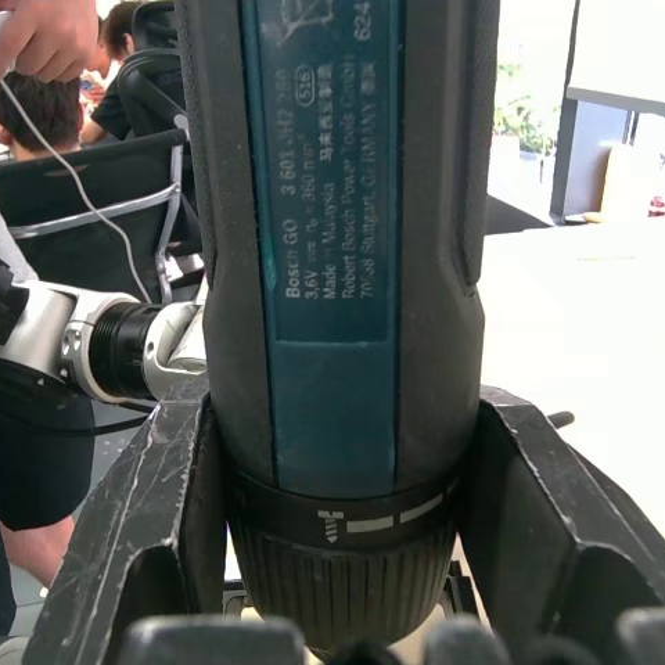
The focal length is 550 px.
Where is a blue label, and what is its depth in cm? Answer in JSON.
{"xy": [320, 56], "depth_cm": 5.5}
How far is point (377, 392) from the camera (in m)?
0.064
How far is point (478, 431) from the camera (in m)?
0.077
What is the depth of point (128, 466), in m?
0.066
